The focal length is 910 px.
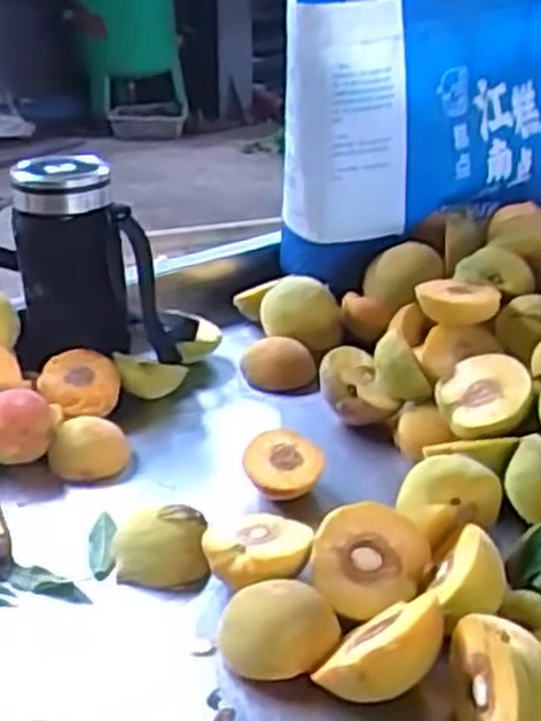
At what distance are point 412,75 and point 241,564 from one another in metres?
0.460

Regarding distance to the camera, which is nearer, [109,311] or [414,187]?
[109,311]

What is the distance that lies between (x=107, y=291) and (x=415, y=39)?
1.091 ft

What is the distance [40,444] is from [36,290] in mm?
140

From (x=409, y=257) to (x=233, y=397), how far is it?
0.195 m

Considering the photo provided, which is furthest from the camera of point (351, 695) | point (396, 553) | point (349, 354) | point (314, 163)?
point (314, 163)

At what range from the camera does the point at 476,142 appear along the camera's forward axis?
843 millimetres

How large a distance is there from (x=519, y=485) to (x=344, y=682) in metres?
0.196

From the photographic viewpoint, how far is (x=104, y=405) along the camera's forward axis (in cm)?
68.3

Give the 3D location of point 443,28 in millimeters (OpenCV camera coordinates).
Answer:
(149, -287, 787)

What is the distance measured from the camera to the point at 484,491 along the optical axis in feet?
1.708

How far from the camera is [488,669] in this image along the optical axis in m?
0.414

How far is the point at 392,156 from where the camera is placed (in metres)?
0.787

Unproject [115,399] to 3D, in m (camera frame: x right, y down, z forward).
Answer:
(-0.118, 0.030, 0.688)

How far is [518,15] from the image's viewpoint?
2.827 feet

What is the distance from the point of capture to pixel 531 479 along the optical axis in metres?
0.565

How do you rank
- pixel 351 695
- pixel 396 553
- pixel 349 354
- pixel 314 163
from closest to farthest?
pixel 351 695 → pixel 396 553 → pixel 349 354 → pixel 314 163

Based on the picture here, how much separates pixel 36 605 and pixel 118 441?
0.150m

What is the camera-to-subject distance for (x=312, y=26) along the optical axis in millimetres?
738

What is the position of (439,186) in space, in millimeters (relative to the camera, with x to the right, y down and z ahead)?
(152, -157, 823)

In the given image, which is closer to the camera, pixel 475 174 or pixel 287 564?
pixel 287 564

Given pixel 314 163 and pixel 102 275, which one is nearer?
pixel 102 275

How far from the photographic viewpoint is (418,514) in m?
0.511
